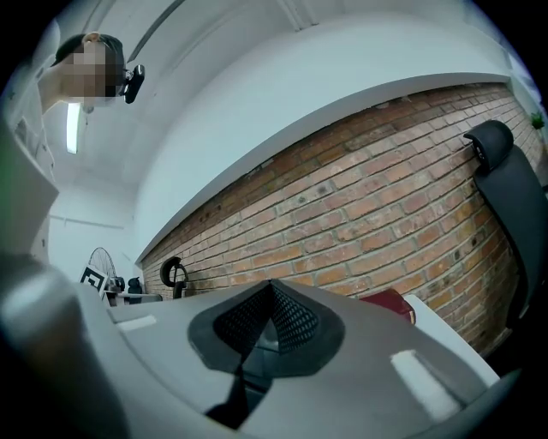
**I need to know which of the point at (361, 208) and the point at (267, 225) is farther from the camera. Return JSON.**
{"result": "point at (267, 225)"}

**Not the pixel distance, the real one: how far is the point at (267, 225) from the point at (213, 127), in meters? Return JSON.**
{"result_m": 0.647}

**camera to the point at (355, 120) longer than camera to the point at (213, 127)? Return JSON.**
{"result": false}

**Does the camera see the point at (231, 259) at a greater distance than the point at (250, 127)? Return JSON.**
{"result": true}

